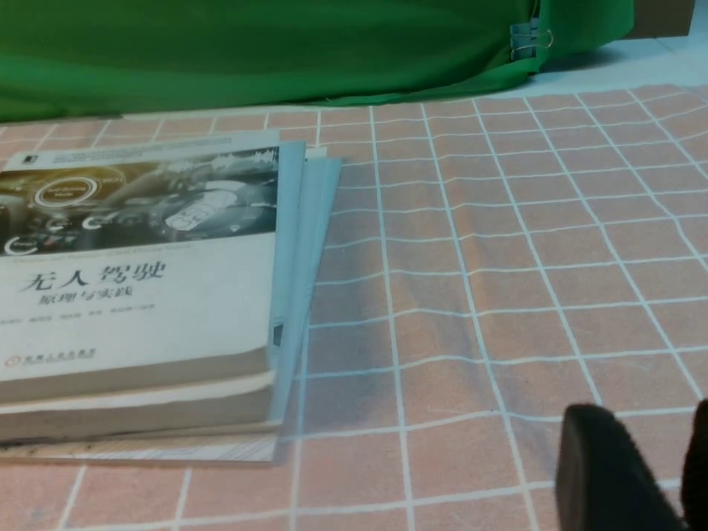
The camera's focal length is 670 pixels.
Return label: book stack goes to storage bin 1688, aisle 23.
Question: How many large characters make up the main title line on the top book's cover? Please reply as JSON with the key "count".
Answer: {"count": 4}

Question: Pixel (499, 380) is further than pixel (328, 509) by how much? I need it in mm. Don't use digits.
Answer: forty-four millimetres

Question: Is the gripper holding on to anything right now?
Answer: No, nothing.

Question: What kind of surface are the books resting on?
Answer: A pinkish surface with pale grid lines.

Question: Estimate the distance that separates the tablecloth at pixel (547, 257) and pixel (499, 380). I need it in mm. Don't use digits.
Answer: one hundred five millimetres

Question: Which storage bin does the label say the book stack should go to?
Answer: The label says the book stack should go to storage bin 1688.

